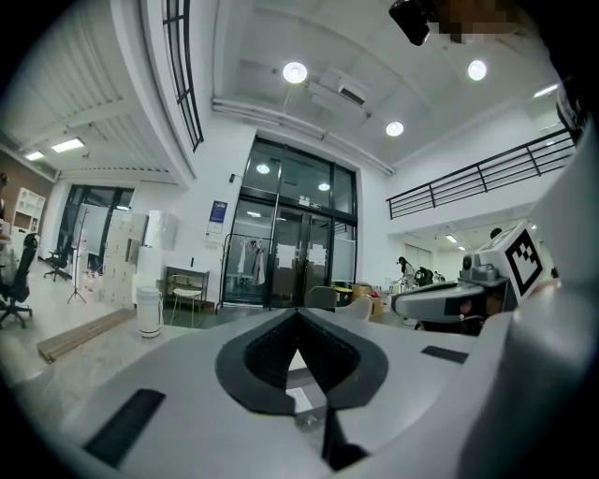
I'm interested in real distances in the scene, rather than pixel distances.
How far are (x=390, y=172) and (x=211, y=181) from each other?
5740mm

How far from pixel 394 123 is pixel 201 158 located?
5018mm

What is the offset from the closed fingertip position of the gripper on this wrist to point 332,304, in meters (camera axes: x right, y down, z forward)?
(0.462, 0.770, 1.564)

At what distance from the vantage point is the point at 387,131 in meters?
3.04

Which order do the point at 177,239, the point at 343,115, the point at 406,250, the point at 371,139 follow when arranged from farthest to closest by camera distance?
the point at 406,250
the point at 371,139
the point at 343,115
the point at 177,239

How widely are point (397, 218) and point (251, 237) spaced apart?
443.4 centimetres

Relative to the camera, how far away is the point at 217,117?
2.81 meters

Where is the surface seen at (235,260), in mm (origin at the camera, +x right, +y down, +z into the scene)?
(-1304, 446, 2903)

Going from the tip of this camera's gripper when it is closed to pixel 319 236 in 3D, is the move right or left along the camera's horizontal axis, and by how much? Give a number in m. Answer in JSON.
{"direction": "right", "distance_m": 0.623}

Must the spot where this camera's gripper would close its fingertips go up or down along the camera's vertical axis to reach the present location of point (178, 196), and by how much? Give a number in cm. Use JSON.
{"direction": "up", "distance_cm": 93.9}

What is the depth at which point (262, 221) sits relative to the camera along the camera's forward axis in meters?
3.22

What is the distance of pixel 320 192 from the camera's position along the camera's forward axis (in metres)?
3.98

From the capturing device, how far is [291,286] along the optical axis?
3.24 m

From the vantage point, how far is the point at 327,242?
3.75 meters

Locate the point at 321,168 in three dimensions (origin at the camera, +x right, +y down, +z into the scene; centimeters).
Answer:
(80.9, -224.3, 413.3)

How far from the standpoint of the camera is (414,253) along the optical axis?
4.91 m

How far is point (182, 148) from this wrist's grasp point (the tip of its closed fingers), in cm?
279.7

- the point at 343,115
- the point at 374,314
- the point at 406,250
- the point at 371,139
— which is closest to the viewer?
the point at 374,314

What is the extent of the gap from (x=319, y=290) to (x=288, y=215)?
2.20m

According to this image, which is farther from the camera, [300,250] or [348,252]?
[348,252]

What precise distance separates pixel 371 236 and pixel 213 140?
16.308 ft

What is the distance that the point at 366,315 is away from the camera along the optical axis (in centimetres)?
110.1

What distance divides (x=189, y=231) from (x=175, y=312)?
1488 millimetres

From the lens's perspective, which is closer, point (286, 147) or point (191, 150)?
point (191, 150)

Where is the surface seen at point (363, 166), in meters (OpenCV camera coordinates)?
(2.363, -2.582, 4.321)

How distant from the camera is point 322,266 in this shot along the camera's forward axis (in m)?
3.60

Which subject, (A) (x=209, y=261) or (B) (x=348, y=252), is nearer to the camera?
(A) (x=209, y=261)
